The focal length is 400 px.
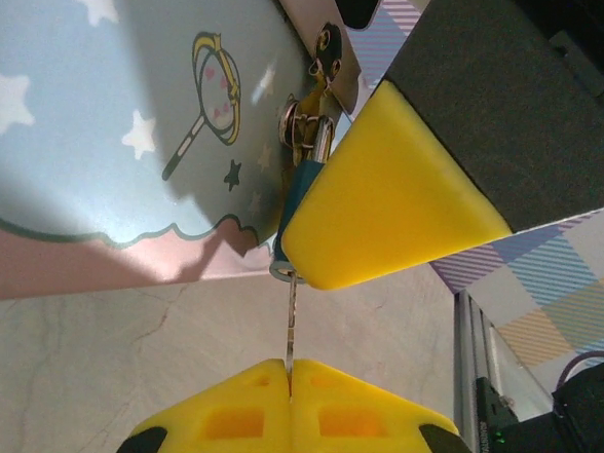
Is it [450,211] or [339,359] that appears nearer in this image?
[450,211]

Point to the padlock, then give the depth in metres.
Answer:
(295, 191), 0.090 metres

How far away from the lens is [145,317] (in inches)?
7.48

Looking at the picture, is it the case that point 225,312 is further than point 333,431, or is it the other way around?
point 225,312

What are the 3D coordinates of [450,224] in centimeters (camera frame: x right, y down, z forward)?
(2.6, 0.0, 7.1)

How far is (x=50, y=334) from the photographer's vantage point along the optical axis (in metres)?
0.153

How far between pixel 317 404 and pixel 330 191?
3.8cm

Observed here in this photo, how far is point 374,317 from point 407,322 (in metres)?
0.068

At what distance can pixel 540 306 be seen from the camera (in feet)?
2.111

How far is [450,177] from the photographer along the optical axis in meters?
0.070

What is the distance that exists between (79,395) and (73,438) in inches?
0.58

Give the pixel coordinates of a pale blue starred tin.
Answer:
(87, 138)

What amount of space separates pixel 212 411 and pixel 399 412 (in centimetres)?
3.2

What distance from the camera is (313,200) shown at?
78 mm

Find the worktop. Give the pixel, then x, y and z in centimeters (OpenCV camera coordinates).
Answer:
(108, 352), at (-8.2, 5.4, 16.7)

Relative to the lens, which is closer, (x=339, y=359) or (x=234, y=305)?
(x=234, y=305)

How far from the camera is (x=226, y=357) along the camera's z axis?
0.214m

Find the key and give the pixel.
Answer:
(292, 326)

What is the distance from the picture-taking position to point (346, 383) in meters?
0.077

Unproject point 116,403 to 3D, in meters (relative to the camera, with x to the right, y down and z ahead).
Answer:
(-0.074, 0.071, 0.157)

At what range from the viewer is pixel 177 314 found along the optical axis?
0.205m
